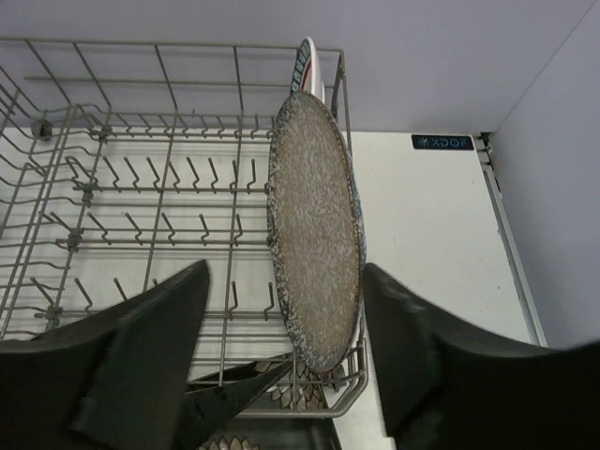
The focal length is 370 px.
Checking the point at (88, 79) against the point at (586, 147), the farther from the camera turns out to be the point at (88, 79).
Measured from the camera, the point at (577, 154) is 0.48 metres away.
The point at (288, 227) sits 0.46 metres from the camera.
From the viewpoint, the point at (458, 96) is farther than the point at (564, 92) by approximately 0.09 metres.
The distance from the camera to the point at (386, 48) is 0.51 metres.
